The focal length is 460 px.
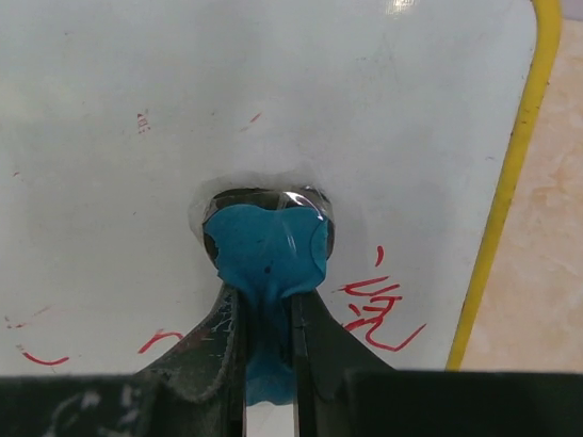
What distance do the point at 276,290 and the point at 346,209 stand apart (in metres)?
0.03

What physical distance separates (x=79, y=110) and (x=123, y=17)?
0.087 feet

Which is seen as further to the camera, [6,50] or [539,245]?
[539,245]

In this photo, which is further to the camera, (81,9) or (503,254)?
(503,254)

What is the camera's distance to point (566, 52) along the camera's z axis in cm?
40.8

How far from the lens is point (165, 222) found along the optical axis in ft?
0.45

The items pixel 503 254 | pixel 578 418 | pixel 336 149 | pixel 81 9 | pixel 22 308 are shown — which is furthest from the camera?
pixel 503 254

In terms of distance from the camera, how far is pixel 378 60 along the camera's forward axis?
11.7 centimetres

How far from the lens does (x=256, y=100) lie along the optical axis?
0.12 m

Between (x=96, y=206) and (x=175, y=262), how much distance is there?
2.9 cm

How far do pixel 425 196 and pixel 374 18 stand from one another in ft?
0.17

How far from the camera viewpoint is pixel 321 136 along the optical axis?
126 millimetres

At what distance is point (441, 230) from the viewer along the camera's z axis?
5.71 inches

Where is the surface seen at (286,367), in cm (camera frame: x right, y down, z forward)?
(-0.1, 3.9, 12.2)

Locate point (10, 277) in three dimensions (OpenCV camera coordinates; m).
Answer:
(-0.087, 0.018, 0.142)

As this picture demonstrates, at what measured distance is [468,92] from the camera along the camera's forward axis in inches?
4.87

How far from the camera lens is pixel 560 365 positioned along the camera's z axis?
0.32 metres

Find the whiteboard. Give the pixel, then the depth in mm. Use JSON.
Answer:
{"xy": [32, 123], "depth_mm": 119}
